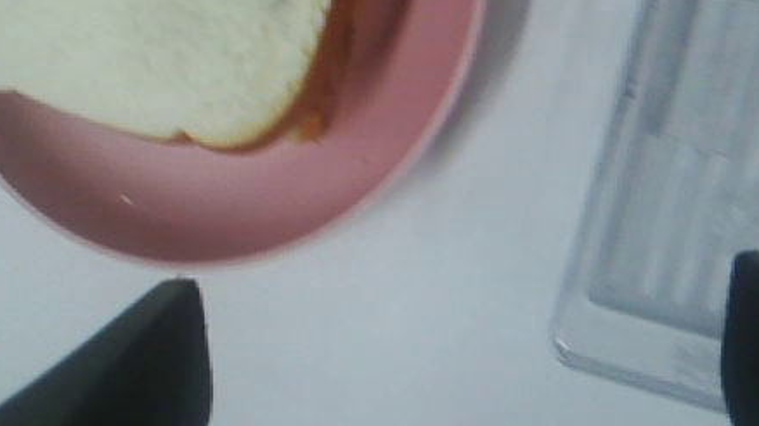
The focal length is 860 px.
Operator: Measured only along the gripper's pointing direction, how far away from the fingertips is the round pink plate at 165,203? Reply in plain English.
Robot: The gripper's remaining advance to be level with the round pink plate at 165,203 is 7.4 in.
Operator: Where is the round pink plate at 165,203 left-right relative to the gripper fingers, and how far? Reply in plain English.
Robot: To line the gripper up with the round pink plate at 165,203, it needs to move 4.0 in left.
